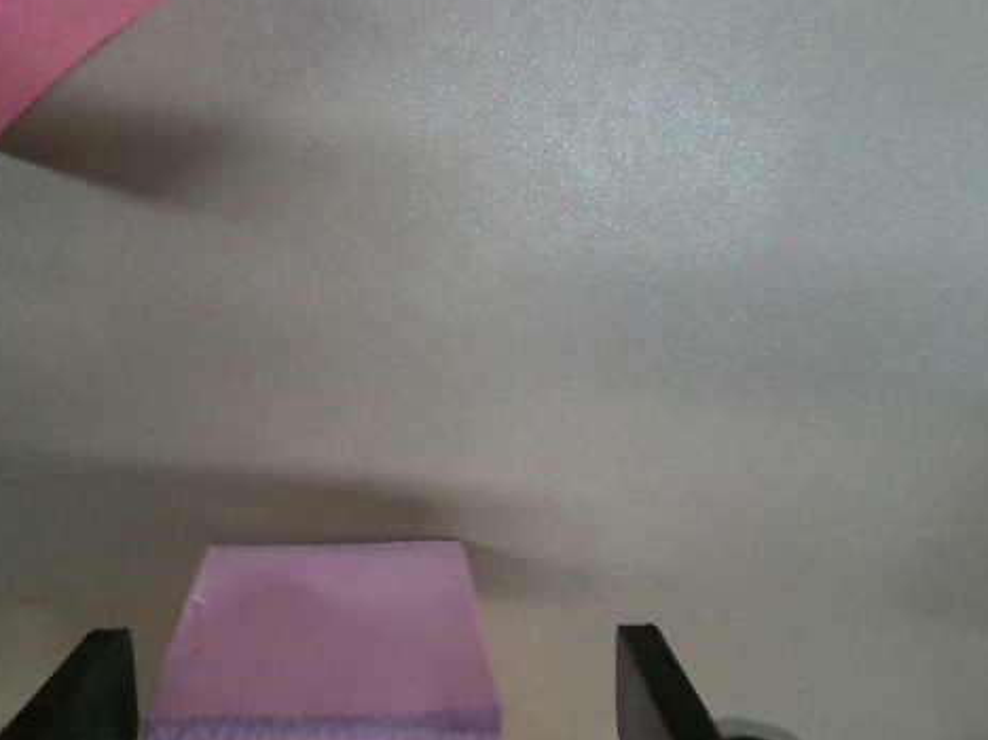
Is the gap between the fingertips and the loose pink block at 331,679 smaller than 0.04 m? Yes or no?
Yes
